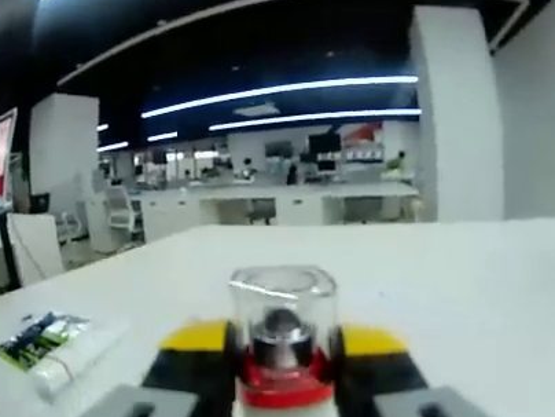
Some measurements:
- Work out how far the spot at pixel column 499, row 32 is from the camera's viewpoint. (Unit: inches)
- 88.7 in
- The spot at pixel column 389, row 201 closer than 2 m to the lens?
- no
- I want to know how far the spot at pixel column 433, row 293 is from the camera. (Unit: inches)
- 15.8 in
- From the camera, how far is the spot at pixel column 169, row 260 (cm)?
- 68.2 cm
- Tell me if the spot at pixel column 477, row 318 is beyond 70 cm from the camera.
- no
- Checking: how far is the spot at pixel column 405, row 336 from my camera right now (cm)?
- 30.4 cm
